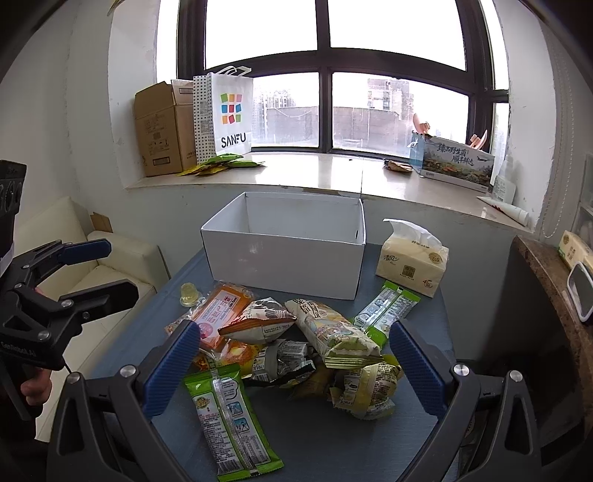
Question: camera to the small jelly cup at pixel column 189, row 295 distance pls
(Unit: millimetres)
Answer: Somewhere near 404 mm.

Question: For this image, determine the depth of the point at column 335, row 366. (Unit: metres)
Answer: The depth is 0.192 m.

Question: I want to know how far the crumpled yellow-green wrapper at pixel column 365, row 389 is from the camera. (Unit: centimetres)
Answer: It's roughly 21.0 cm from the lens.

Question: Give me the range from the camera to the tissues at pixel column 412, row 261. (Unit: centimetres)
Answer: Looks like 38.3 cm.

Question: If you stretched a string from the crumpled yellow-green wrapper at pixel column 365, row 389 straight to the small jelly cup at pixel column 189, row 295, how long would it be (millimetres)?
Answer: Straight line: 347 mm.

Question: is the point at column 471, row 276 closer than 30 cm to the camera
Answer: No.

